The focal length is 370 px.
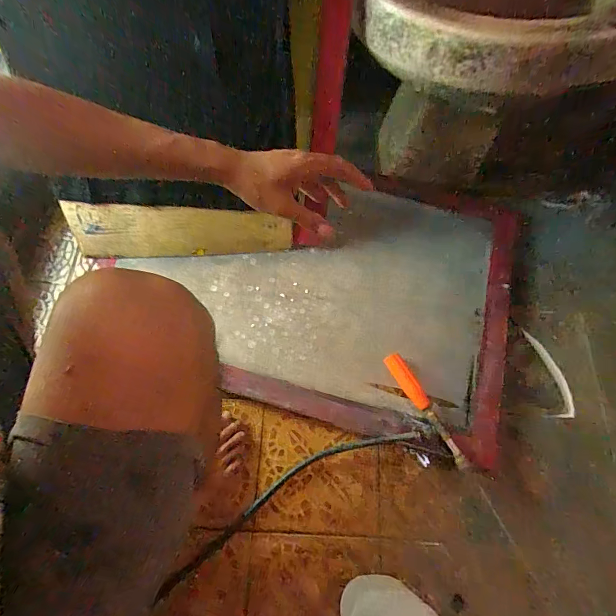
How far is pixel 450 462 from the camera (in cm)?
61.9

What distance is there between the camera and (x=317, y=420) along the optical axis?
0.628 m

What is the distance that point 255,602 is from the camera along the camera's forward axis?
549mm

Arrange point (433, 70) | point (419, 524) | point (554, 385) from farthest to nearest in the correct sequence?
point (554, 385), point (419, 524), point (433, 70)

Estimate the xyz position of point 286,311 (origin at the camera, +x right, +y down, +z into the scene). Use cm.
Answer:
(-3.9, 0.7, 68.3)

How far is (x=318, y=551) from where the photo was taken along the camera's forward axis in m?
0.570

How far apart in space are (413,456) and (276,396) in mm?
245

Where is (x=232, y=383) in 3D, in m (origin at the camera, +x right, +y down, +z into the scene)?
(-0.128, 0.129, 0.638)

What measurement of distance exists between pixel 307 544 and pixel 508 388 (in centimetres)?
44.4

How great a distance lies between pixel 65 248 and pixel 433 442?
74.5 centimetres

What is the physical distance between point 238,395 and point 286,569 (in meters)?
0.271

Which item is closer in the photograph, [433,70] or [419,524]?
[433,70]

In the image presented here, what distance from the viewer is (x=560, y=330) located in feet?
2.413

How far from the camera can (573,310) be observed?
732 millimetres

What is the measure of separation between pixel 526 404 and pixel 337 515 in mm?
387

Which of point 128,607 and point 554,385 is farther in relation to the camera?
point 554,385

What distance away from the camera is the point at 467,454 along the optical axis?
612mm

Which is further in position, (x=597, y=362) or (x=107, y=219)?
(x=597, y=362)

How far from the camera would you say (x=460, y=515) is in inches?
23.52

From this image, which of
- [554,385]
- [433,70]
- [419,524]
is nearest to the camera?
[433,70]

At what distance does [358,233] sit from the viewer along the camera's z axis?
0.721 metres

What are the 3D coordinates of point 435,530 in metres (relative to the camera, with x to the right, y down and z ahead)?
(0.202, 0.352, 0.592)

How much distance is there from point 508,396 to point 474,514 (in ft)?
0.698
